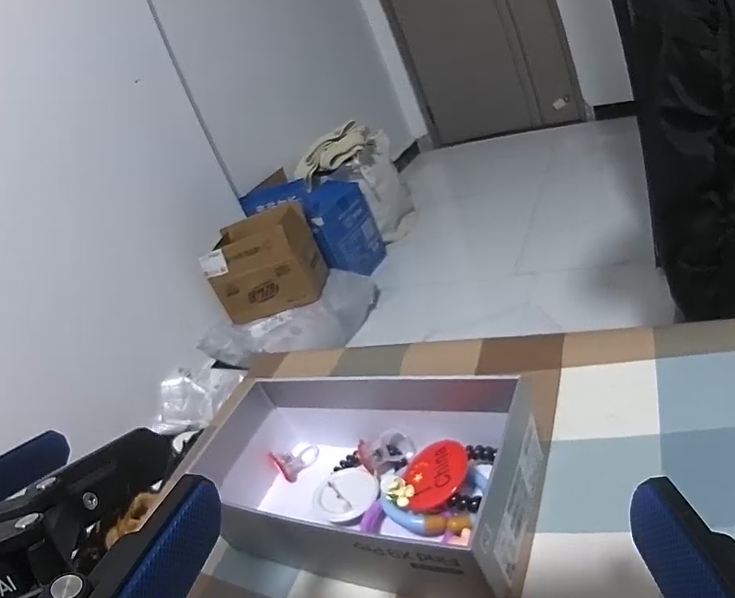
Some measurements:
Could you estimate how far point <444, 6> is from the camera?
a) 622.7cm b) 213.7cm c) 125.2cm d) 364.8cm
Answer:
b
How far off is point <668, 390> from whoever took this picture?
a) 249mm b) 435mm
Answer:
a
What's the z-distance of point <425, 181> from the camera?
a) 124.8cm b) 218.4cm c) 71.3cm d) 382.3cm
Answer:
b
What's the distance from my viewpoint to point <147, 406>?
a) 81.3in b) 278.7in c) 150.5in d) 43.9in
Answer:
d
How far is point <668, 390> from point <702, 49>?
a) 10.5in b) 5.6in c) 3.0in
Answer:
a
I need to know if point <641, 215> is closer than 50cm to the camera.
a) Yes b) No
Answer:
b
